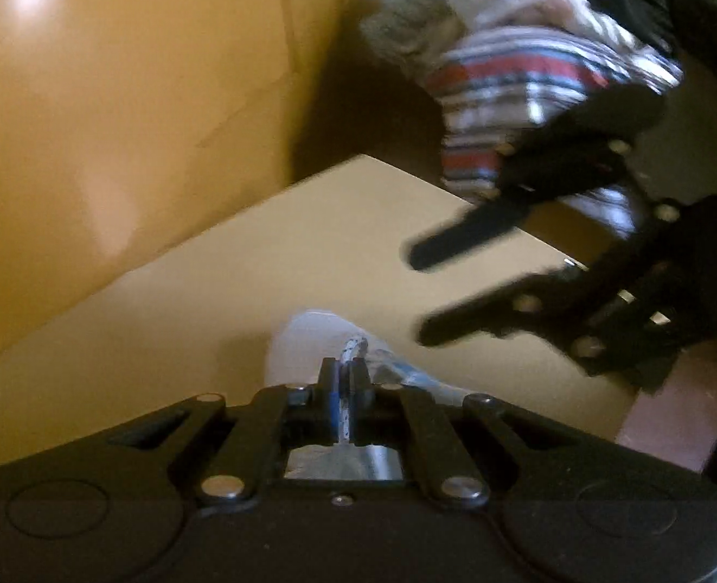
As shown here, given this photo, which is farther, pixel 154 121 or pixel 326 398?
pixel 154 121

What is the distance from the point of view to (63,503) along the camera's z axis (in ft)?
0.15

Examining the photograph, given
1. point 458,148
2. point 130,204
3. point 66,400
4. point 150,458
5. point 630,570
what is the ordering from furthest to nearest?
point 458,148, point 130,204, point 66,400, point 150,458, point 630,570

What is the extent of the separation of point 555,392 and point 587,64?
1.644ft

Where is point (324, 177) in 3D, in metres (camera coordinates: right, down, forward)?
(-0.049, -0.165, 0.579)

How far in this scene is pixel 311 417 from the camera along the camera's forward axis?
0.319ft

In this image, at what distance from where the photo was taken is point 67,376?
0.34 meters

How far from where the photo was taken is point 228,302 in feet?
1.35

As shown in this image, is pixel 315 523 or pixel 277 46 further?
pixel 277 46

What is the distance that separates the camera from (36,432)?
0.29m

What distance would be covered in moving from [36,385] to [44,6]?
0.41 meters

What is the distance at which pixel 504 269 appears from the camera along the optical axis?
0.43 meters

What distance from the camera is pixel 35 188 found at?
0.32 metres

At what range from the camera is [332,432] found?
0.322 ft

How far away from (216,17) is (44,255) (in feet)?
1.47

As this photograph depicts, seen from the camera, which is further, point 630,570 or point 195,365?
point 195,365

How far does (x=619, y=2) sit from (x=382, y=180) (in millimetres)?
530

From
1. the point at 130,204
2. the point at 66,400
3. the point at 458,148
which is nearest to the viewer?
the point at 66,400

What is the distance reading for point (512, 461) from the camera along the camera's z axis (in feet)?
0.22

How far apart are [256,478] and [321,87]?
3.287 feet

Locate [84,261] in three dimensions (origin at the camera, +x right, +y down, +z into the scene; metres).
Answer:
(-0.329, -0.033, 0.413)

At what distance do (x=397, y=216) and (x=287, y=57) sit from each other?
49.6cm

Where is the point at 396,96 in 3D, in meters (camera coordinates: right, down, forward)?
(0.132, -0.652, 1.268)
